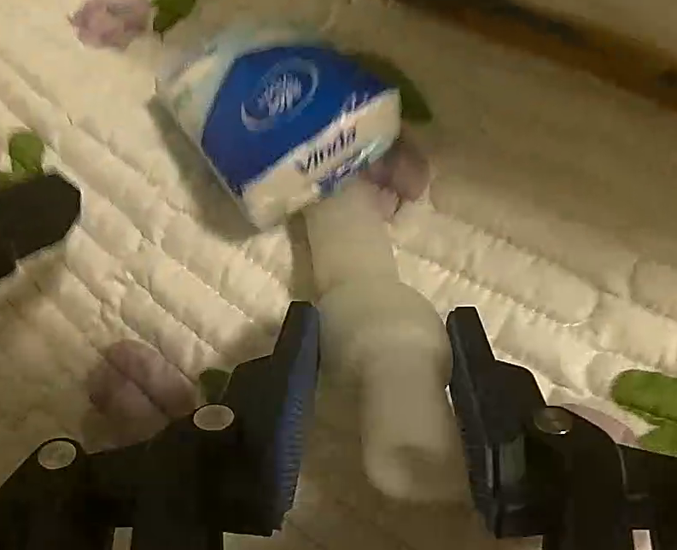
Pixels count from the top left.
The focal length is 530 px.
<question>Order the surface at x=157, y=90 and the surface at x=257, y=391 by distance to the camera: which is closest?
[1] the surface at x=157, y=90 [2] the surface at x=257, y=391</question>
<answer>2</answer>
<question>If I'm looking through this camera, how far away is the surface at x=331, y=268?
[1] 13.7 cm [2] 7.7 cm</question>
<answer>1</answer>
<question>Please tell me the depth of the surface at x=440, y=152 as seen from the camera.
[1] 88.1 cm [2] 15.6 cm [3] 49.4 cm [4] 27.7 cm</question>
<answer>2</answer>
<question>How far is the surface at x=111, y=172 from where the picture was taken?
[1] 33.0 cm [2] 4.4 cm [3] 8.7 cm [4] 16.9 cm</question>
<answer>4</answer>
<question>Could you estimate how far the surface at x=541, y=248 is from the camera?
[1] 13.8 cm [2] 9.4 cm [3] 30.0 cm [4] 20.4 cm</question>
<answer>1</answer>
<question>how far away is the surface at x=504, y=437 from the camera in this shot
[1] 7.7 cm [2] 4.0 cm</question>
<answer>1</answer>
